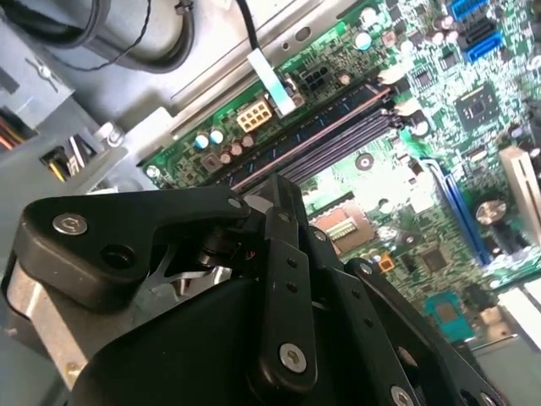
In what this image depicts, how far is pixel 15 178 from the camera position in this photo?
143mm

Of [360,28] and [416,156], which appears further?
[416,156]

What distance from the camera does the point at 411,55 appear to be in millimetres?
184

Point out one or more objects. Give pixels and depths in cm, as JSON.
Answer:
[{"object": "long dark-blue board stick", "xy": [321, 123], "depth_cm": 18.3}]

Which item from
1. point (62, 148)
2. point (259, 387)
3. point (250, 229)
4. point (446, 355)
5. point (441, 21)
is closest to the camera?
point (259, 387)

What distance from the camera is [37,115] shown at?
160 mm

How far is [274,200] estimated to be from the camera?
0.137m

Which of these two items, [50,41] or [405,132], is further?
[405,132]

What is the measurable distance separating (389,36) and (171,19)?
122 mm

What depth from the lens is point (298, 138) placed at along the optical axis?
0.603ft

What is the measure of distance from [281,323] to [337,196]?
17.0 centimetres

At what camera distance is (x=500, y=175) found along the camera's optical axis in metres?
0.222

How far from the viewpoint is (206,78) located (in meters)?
0.205

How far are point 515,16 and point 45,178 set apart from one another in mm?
251

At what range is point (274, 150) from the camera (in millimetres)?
190

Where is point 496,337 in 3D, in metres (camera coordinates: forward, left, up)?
(0.248, -0.170, -0.102)

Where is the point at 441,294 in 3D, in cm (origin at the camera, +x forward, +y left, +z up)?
(27.4, -14.2, -7.6)
